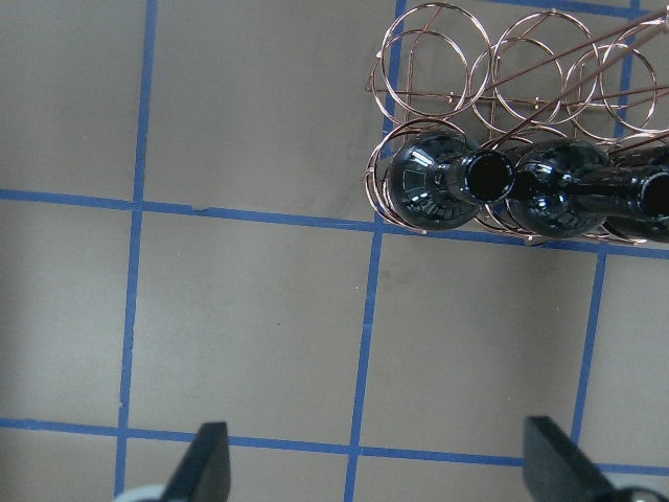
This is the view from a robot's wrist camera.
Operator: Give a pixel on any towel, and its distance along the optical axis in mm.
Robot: I can't see the towel here.
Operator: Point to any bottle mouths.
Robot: [488, 176]
